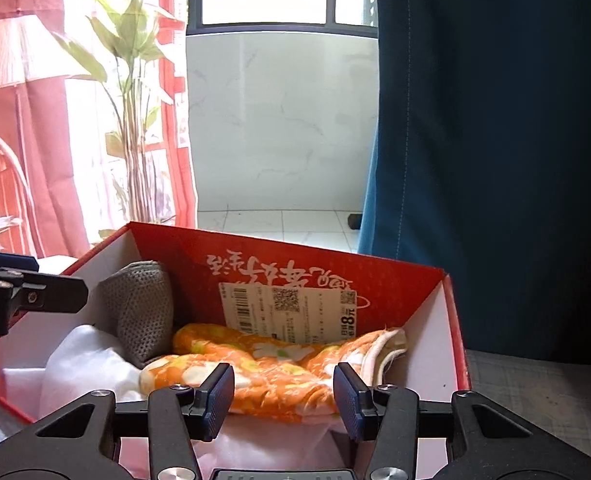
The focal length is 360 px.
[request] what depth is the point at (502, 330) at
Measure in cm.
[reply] ~36.3 cm
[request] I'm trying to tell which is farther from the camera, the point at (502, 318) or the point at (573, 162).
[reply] the point at (502, 318)
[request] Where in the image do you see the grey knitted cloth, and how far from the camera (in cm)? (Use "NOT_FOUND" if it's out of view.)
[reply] (141, 310), 28.1 cm
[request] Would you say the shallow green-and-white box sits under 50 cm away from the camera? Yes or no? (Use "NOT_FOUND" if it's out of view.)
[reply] NOT_FOUND
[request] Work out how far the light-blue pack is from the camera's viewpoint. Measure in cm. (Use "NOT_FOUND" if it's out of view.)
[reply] NOT_FOUND
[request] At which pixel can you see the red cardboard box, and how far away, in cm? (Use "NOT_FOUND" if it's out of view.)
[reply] (451, 321), 23.0 cm
